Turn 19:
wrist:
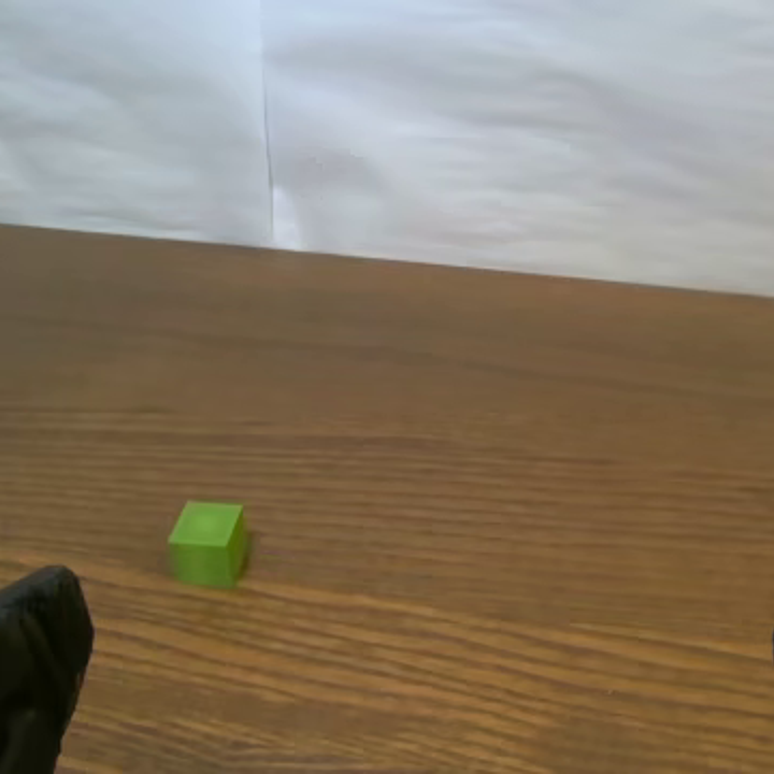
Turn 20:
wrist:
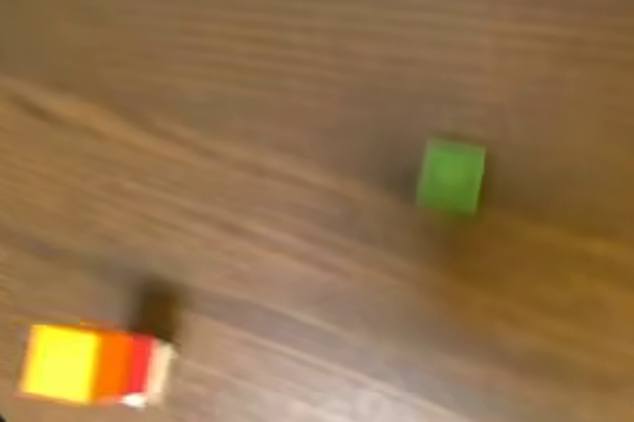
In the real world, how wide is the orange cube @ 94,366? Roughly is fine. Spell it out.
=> three centimetres
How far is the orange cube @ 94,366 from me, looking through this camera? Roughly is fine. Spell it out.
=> twenty-eight centimetres
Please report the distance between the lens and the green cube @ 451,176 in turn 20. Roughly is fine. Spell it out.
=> thirty-three centimetres
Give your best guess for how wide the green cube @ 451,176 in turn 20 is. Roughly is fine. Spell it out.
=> three centimetres
